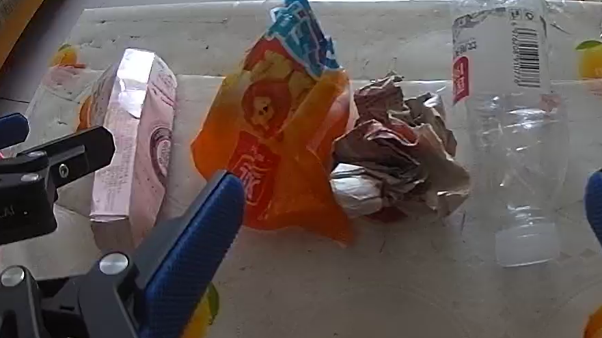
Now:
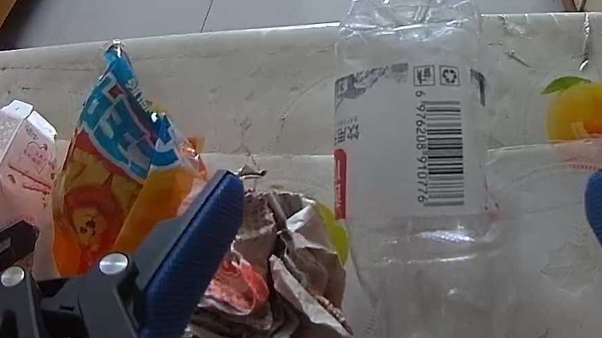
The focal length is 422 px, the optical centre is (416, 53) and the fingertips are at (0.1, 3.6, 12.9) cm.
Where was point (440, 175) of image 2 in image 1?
[527, 69]
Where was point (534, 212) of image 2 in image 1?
[574, 121]
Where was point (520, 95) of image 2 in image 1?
[561, 49]
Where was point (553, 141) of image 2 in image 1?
[584, 78]
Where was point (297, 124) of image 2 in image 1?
[406, 62]
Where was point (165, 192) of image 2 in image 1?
[331, 88]
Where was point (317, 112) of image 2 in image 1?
[421, 54]
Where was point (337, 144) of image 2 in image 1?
[460, 54]
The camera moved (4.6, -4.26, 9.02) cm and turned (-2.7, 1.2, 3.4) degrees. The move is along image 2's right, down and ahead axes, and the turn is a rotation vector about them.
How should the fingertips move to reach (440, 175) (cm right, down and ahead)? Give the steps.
In image 1: (527, 69)
Lens distortion: small
Without the rotation = (527, 69) rotated by (2.7, -1.2, -3.4) degrees = (518, 43)
Shift in y = 43 - 175 = -132 px
Pixels from centre = 43 - 53 = -10 px
Depth = (focal length * move down - pixels from centre * move ahead) / shift = (422 * (-4.26) - (-10) * 9.02) / (-132) = (-1797.72 - (-90.2)) / (-132) = -1707.52 / (-132) = 12.9 cm
Right of the camera ~ 0.8 cm
Down from the camera ~ 3.9 cm
Offset = (right, down, depth) - fingertips = (0.8, 3.9, 12.9) - (0.1, 3.6, 12.9) = (0.7, 0.3, 0.0) cm
Between the fingers? yes
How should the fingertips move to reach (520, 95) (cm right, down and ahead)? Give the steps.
In image 1: (561, 49)
Lens distortion: small
Without the rotation = (561, 49) rotated by (2.7, -1.2, -3.4) degrees = (550, 21)
Shift in y = 21 - 95 = -74 px
Pixels from centre = 21 - 53 = -32 px
Depth = (focal length * move down - pixels from centre * move ahead) / shift = (422 * (-4.26) - (-32) * 9.02) / (-74) = (-1797.72 - (-288.64)) / (-74) = -1509.08 / (-74) = 20.4 cm
Right of the camera ~ 5.2 cm
Down from the camera ~ 2.1 cm
Offset = (right, down, depth) - fingertips = (5.2, 2.1, 20.4) - (0.1, 3.6, 12.9) = (5.1, -1.5, 7.5) cm
Between the fingers? no
